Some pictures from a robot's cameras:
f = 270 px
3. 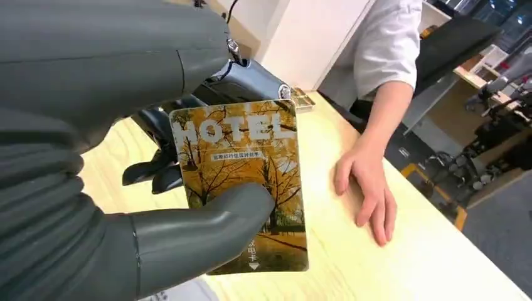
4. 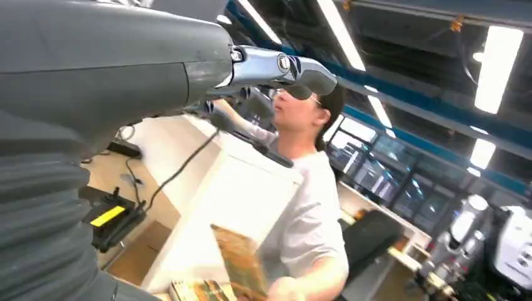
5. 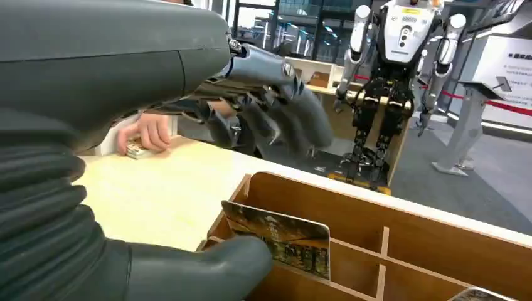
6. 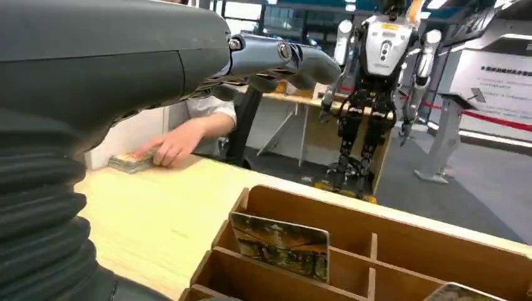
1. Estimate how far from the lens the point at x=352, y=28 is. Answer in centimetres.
168.4 centimeters
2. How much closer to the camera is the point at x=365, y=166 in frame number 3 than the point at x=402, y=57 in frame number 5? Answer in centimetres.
117.8 centimeters
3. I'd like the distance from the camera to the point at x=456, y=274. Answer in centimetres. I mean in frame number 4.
139.8 centimeters
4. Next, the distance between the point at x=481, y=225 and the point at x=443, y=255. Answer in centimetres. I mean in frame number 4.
24.5 centimeters
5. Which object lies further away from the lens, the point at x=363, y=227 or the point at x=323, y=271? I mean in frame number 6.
The point at x=363, y=227
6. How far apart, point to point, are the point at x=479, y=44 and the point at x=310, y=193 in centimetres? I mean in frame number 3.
54.5 centimeters
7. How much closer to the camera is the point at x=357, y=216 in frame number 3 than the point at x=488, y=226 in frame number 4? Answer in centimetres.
102.8 centimeters
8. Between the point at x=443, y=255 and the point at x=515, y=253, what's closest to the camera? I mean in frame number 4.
The point at x=515, y=253
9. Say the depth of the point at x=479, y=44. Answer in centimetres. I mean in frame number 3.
58.2 centimeters
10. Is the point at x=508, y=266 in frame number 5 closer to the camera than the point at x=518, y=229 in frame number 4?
Yes
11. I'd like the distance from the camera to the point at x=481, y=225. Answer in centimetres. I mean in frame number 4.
138.5 centimeters
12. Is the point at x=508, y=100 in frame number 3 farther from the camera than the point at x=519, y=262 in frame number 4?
Yes
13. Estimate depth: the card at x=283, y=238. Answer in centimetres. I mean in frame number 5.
12.2 centimeters
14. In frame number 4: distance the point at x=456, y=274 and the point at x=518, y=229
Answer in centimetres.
36.5 centimeters
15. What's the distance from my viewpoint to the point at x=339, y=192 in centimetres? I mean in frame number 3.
37.4 centimeters
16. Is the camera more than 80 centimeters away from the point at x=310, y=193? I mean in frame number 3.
No
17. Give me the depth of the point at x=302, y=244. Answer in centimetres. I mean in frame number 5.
11.8 centimeters
